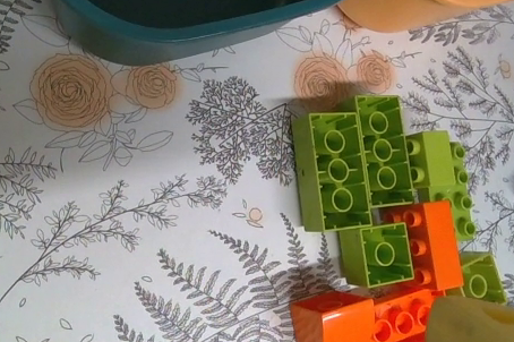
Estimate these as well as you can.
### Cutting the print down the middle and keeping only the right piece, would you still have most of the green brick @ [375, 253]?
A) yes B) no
A) yes

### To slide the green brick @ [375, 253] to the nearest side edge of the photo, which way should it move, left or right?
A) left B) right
B) right

